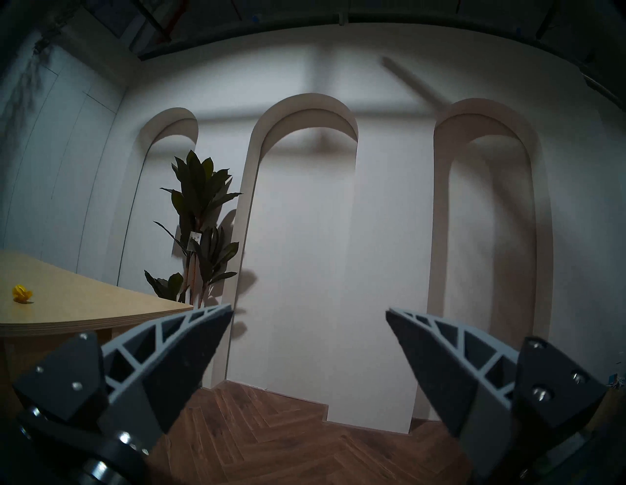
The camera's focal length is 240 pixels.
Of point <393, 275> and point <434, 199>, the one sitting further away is point <434, 199>.
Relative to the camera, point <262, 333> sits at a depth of 1.69 m.
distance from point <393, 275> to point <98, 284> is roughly 1.35 m
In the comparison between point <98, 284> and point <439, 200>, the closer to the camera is point <98, 284>.
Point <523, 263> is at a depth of 1.39 m.
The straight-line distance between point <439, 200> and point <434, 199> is 0.03 m.
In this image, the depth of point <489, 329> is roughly 1.38 m.
